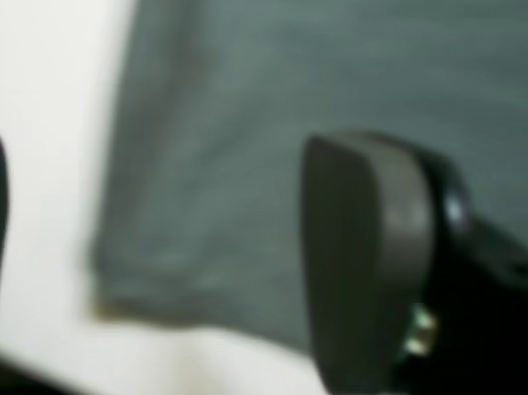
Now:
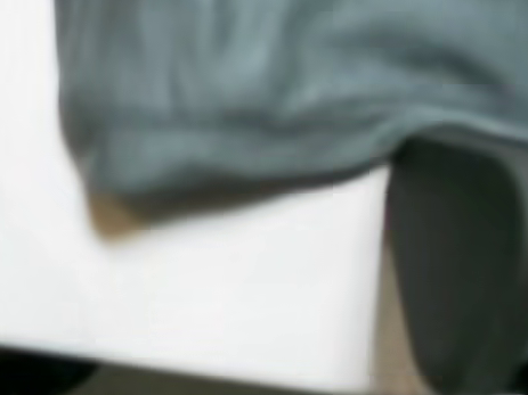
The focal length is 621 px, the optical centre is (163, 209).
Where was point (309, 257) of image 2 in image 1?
[174, 364]
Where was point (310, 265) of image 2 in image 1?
[174, 369]
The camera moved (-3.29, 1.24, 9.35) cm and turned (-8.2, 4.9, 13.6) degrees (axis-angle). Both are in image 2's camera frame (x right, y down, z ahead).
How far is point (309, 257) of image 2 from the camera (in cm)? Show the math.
Match in image 1: (174, 364)
Lens distortion: small
Corrected for the turn = (174, 364) rotated by (8.2, -4.9, -13.6) degrees = (147, 272)
Parallax in x = 147 − 309 = -162 px
Pixels from centre = 147 − 163 = -16 px
Depth = (focal length × move right − pixels from centre × move ahead) ÷ parallax = (621 × (-3.29) − (-16) × 9.35) ÷ (-162) = (-2043.09 − (-149.6)) ÷ (-162) = -1893.49 ÷ (-162) = 11.7 cm
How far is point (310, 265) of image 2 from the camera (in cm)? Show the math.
Match in image 1: (174, 369)
Lens distortion: small
Corrected for the turn = (174, 369) rotated by (8.2, -4.9, -13.6) degrees = (148, 277)
Parallax in x = 148 − 310 = -162 px
Pixels from centre = 148 − 163 = -15 px
Depth = (focal length × move right − pixels from centre × move ahead) ÷ parallax = (621 × (-3.29) − (-15) × 9.35) ÷ (-162) = (-2043.09 − (-140.25)) ÷ (-162) = -1902.84 ÷ (-162) = 11.7 cm
